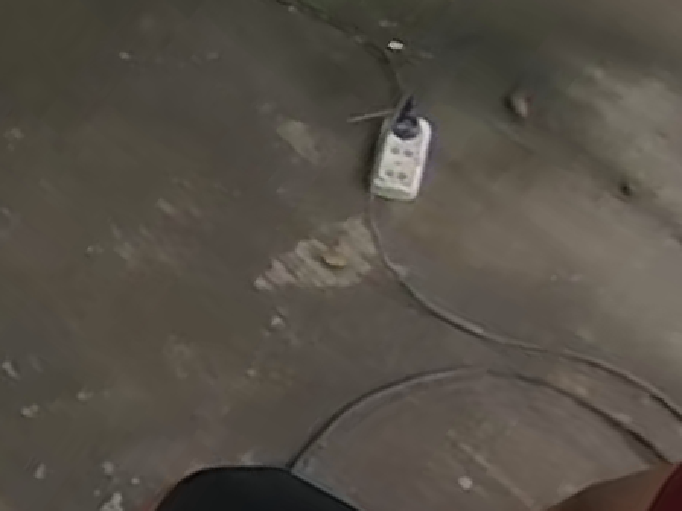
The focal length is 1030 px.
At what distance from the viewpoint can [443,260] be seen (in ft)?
3.87

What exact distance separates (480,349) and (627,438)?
0.17 meters

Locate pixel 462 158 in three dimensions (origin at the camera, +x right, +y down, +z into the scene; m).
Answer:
(0.153, -0.123, 1.310)

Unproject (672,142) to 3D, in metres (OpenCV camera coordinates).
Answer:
(0.435, -0.149, 1.370)

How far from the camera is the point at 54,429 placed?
1014mm

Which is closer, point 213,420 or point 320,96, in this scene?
point 213,420

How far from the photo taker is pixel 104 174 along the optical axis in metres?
1.22

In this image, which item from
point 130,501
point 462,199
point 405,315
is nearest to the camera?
point 130,501

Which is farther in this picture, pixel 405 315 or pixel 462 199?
pixel 462 199

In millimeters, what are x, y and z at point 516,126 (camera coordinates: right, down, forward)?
(224, -165, 1326)

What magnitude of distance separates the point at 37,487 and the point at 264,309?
0.30 m

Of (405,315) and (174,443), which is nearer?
(174,443)

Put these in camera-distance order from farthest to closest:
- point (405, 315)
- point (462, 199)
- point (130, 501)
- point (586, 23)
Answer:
point (586, 23) > point (462, 199) > point (405, 315) > point (130, 501)

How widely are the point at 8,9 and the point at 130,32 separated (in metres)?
0.15

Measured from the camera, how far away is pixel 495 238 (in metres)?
1.21

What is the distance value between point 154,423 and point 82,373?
0.10 meters

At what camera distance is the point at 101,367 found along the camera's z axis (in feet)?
3.48

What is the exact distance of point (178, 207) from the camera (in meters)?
1.19

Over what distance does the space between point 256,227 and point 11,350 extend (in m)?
0.31

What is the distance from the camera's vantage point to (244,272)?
1.15m

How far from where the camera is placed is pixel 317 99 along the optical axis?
1.29m

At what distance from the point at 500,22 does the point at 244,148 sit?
402 mm

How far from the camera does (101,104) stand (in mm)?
1280
